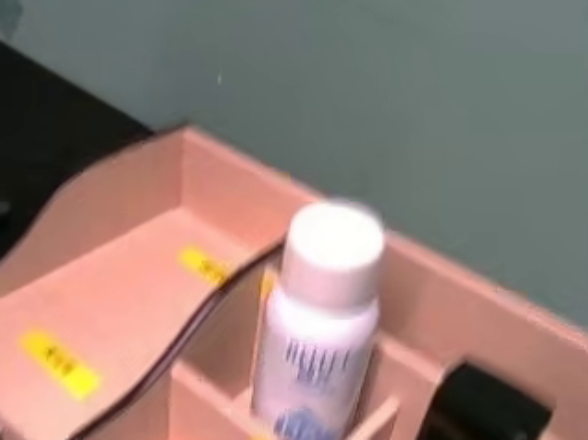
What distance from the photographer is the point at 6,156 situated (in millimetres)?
637

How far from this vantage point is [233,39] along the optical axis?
598 millimetres

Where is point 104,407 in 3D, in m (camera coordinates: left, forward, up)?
(0.084, 0.313, -0.083)

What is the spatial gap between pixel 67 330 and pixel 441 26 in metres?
0.298

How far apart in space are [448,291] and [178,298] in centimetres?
13.7

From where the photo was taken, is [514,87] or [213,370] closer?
[213,370]

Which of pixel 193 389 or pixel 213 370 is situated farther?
pixel 213 370

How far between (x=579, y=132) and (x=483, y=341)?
16.9 centimetres

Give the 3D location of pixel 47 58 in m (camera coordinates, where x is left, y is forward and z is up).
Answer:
(0.273, 0.790, 0.178)

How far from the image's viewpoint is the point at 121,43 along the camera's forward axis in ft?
2.286

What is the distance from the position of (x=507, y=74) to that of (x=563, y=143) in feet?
0.174

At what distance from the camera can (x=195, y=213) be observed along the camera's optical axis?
0.440 meters

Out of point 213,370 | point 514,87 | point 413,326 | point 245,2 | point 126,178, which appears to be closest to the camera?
point 213,370

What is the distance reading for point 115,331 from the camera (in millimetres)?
354

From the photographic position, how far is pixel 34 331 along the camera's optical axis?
34.5cm

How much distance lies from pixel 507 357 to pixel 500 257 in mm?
185

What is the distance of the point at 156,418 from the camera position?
319 millimetres

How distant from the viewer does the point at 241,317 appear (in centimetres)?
34.0

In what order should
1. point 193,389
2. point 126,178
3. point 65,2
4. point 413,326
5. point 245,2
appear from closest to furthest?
point 193,389 < point 413,326 < point 126,178 < point 245,2 < point 65,2

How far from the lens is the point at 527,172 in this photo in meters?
0.476

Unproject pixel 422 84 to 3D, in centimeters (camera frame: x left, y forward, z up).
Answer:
(-8.4, 50.2, 9.0)

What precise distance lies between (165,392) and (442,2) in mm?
301
